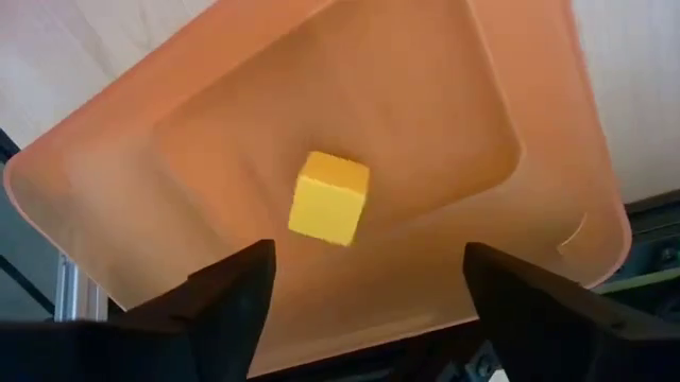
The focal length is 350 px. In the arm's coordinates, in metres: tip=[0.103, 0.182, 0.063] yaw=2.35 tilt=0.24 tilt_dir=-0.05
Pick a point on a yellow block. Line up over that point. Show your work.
Yellow block: at (332, 187)
Going straight down, the gripper lands at: (389, 158)
Offset right in the image ≈ -0.022 m
Offset up in the image ≈ 0.001 m
Image right, in the arm's axes = (cos(yaw), sin(yaw)) = (cos(2.35), sin(2.35)) = (-0.703, 0.711)
Image up, in the arm's axes = (-sin(yaw), cos(yaw)) = (-0.711, -0.703)
Move = offset right · image right + offset up · image up = -0.022 · (-0.703, 0.711) + 0.001 · (-0.711, -0.703) = (0.015, -0.016) m
Goal = tip + move = (0.103, 0.182) + (0.015, -0.016) = (0.118, 0.166) m
Length of the move = √(0.015² + (-0.016)²) = 0.022 m
Lined up before moving (within 0.02 m)? 0.022 ≥ 0.02, so no
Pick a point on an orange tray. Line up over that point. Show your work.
Orange tray: at (428, 88)
Going straight down, the gripper lands at: (389, 158)
Offset right in the image ≈ 0.015 m
Offset up in the image ≈ 0.034 m
Image right, in the arm's axes = (cos(yaw), sin(yaw)) = (cos(2.35), sin(2.35)) = (-0.703, 0.711)
Image up, in the arm's axes = (-sin(yaw), cos(yaw)) = (-0.711, -0.703)
Move = offset right · image right + offset up · image up = 0.015 · (-0.703, 0.711) + 0.034 · (-0.711, -0.703) = (-0.035, -0.013) m
Goal = tip + move = (0.103, 0.182) + (-0.035, -0.013) = (0.068, 0.169) m
Length of the move = √((-0.035)² + (-0.013)²) = 0.037 m
Lined up before moving (within 0.02 m)? 0.037 ≥ 0.02, so no
